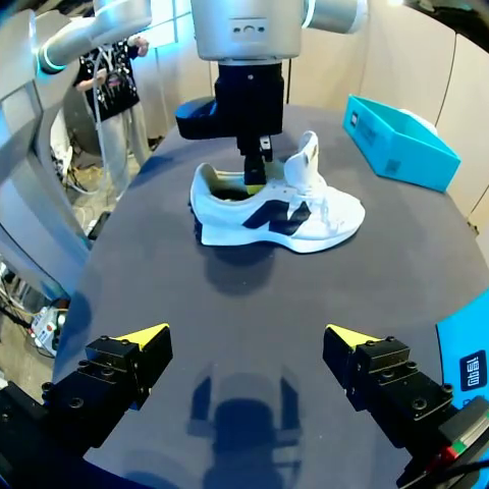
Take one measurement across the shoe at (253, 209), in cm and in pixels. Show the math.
Physical size ≈ 20.9 cm
Opposite edges: (201, 225), (330, 186)
Size in the image = √((330 − 201)² + (225 − 186)²) = 135 px
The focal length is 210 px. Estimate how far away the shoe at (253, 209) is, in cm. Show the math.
Distance = focal length × physical size ÷ size in the image = 210 × 20.9 ÷ 135 = 32.5 cm
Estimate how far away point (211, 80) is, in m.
1.570
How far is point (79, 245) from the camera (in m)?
0.571
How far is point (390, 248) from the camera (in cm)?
34.2
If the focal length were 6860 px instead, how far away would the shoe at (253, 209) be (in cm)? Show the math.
Distance = focal length × physical size ÷ size in the image = 6860 × 20.9 ÷ 135 = 1062.0 cm
